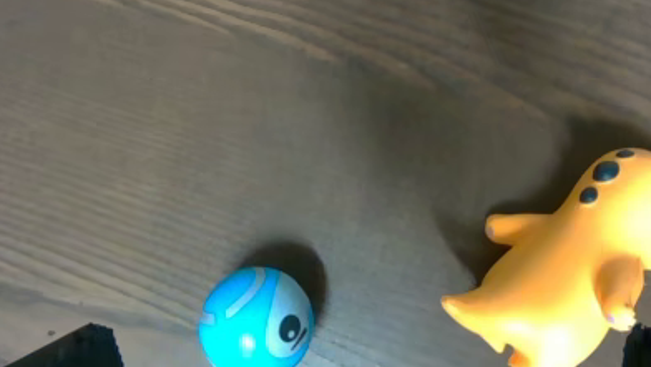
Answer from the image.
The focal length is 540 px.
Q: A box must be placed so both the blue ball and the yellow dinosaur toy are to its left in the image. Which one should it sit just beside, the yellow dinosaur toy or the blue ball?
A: the yellow dinosaur toy
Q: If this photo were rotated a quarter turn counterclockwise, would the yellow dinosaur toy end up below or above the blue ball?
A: above
